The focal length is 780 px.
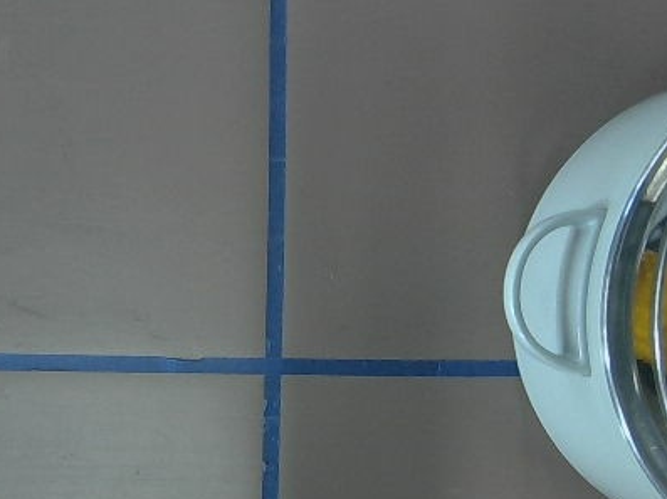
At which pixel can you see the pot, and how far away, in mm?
(577, 390), 359 mm

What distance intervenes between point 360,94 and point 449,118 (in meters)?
0.054

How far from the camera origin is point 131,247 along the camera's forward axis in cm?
44.7

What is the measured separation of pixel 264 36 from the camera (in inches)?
18.07

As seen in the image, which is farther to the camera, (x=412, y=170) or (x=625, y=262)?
(x=412, y=170)

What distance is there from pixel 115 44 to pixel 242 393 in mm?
216

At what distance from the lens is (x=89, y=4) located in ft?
1.481

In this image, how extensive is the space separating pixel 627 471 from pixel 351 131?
0.769 feet

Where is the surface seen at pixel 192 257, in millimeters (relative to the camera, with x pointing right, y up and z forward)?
(-82, -5, 450)

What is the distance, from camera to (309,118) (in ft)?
1.506

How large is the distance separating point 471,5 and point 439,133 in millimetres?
76

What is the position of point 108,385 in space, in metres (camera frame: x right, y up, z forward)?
(-0.131, -0.079, 0.442)

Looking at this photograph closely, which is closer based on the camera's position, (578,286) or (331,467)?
(578,286)

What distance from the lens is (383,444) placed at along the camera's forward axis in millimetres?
454

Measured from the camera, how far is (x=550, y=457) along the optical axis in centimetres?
46.1

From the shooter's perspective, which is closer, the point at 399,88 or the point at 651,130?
the point at 651,130

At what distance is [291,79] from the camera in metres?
0.459

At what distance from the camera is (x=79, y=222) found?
0.445 meters
